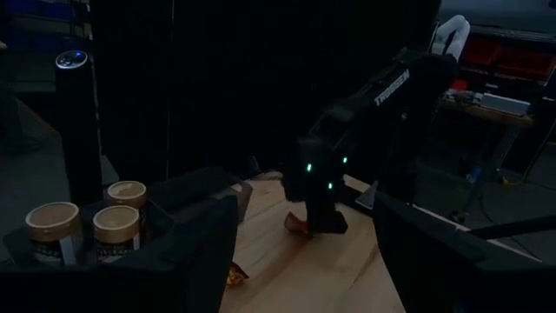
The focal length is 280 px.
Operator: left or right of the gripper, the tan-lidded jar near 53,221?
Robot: Left
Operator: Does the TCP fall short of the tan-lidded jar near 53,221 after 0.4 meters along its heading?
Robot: No
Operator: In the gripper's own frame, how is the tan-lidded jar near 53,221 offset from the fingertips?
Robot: 0.317 meters left, then 0.152 meters down, then 0.226 meters forward
